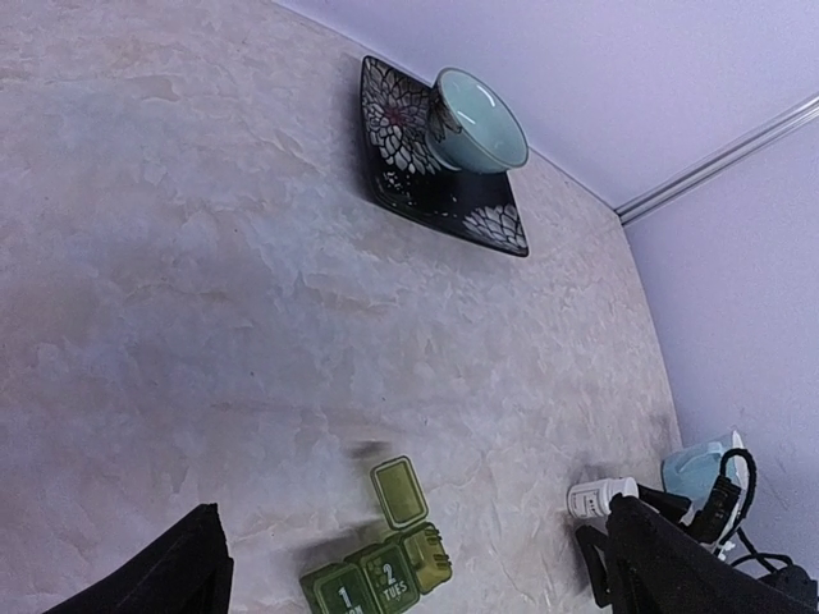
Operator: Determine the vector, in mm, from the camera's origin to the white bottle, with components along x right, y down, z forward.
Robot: (157, 171, 359)
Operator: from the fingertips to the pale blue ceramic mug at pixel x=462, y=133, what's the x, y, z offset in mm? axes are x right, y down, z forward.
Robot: (42, -198, 268)
